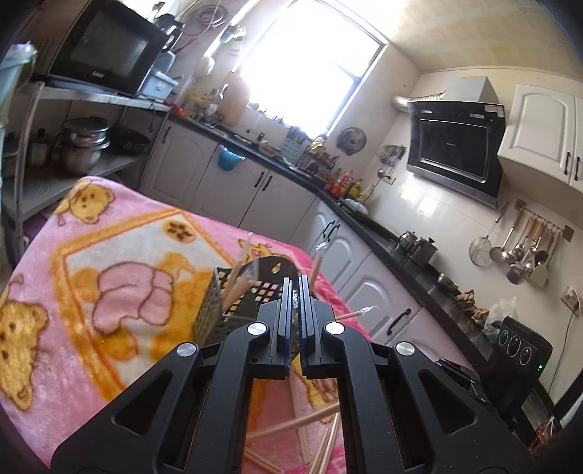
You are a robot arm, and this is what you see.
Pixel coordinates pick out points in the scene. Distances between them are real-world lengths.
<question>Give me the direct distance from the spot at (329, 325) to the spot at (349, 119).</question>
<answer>Approx. 233 cm</answer>
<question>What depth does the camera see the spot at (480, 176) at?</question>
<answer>Approx. 93 cm</answer>
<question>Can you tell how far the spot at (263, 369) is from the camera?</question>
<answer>Approx. 7 cm</answer>
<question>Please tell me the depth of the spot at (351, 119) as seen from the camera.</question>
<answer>Approx. 201 cm</answer>
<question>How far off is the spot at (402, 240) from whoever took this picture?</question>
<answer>Approx. 126 cm</answer>
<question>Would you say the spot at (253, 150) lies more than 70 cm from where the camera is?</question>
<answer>Yep</answer>
